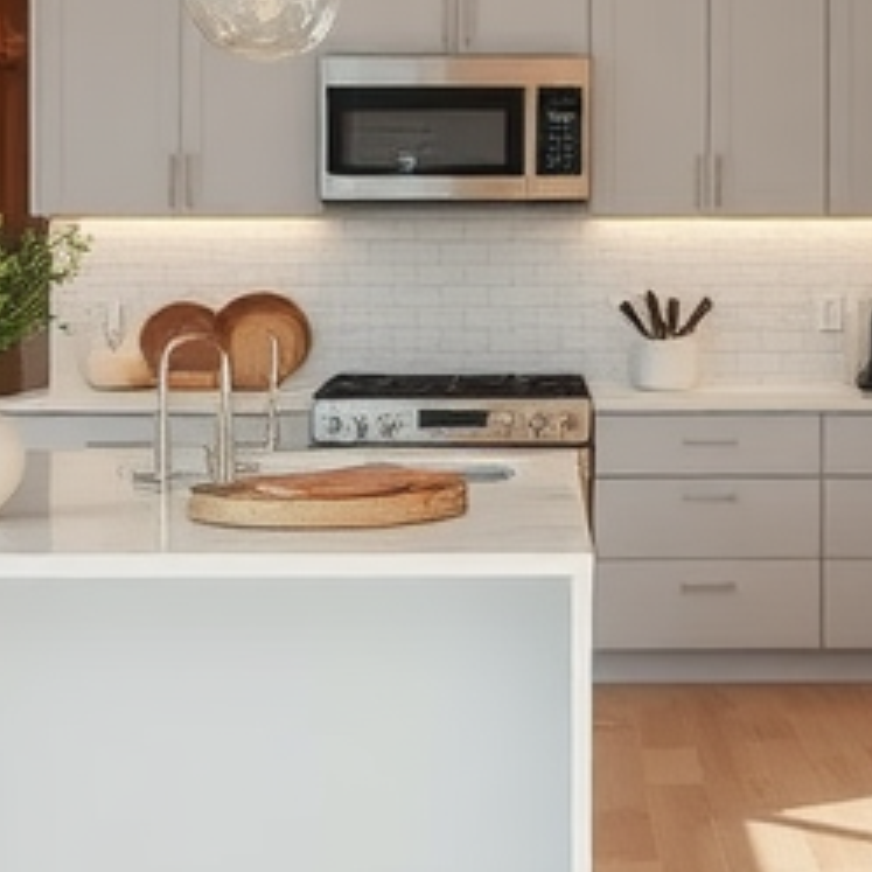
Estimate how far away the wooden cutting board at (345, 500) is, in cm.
322.9
